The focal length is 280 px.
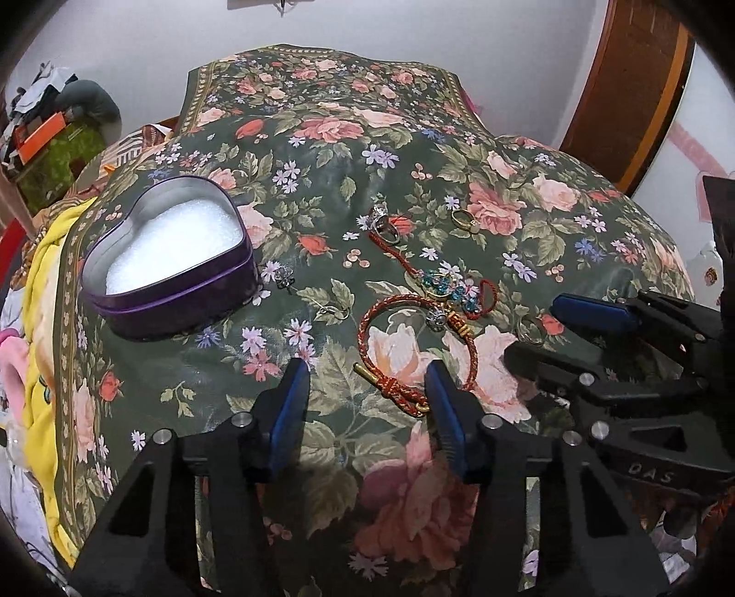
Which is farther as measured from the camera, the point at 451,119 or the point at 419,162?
the point at 451,119

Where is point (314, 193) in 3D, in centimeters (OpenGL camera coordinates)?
(-3.9, 7.4, -19.2)

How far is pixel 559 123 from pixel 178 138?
248.8 cm

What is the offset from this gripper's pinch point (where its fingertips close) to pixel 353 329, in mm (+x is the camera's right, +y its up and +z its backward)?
(-7, 18, -6)

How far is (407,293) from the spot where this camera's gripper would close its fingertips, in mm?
48

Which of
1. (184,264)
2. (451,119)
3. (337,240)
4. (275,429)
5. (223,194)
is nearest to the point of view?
(275,429)

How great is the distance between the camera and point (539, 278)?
6.78 inches

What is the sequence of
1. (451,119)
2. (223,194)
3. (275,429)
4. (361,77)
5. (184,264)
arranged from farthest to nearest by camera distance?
(451,119) > (361,77) > (223,194) > (184,264) > (275,429)

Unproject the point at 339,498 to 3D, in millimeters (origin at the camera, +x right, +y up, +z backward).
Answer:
(-11, -76, -86)

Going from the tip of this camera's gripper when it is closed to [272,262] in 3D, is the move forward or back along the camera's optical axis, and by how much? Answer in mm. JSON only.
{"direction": "forward", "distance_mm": 21}

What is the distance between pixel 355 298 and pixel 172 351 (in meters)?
0.098

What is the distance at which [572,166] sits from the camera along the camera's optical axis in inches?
8.92

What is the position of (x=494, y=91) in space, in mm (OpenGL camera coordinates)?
(811, 1319, -1335)

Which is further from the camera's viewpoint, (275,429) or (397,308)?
(397,308)

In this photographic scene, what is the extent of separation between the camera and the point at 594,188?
0.195 m

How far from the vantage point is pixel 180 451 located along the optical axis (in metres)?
0.060

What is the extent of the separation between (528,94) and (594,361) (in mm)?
2108

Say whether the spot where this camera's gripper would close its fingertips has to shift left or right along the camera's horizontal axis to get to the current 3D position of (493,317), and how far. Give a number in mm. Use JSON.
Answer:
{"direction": "right", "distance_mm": 72}

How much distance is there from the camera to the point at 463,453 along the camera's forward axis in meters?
0.066

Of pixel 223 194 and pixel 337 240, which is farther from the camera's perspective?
pixel 337 240

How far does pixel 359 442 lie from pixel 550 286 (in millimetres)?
157

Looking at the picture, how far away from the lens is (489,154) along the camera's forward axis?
0.783 ft

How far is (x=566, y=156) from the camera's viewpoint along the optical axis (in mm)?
253

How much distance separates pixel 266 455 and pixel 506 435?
0.222 feet

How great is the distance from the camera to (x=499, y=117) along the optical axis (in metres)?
1.527

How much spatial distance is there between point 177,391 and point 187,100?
63.1 centimetres

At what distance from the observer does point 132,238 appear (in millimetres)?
120
